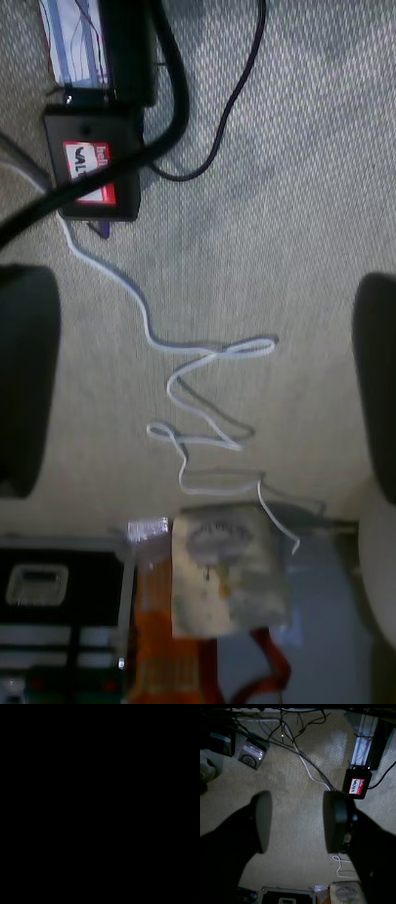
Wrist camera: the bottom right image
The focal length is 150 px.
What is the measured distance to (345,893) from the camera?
39.77 inches

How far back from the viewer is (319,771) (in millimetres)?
678

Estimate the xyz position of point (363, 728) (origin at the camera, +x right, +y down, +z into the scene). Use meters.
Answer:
(0.228, -0.268, 0.509)

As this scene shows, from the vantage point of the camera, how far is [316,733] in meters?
0.59

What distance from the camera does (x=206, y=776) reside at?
2.363 ft

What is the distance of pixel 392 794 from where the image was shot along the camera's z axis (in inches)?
28.30

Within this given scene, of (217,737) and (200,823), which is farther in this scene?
(200,823)

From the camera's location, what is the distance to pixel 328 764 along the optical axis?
0.66 m

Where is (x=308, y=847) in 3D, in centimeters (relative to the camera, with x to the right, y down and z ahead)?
(6.6, 26.8, 94.5)

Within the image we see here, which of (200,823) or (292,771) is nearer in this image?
(292,771)

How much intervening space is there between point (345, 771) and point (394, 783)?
0.816ft

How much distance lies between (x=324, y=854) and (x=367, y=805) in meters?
0.42

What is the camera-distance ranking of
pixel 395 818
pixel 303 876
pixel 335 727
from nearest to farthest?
1. pixel 335 727
2. pixel 395 818
3. pixel 303 876

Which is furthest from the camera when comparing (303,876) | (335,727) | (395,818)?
(303,876)

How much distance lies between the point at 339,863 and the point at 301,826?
40.0 cm

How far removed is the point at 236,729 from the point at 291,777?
0.30 meters

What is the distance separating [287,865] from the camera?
1.07m

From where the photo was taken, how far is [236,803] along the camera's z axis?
2.742 ft

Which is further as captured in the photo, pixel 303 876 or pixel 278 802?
pixel 303 876

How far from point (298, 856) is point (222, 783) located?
64.6cm

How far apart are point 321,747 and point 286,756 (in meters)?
0.16

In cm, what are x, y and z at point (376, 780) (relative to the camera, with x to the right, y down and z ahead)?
(37.0, -12.1, 69.2)

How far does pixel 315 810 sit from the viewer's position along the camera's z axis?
0.79 m
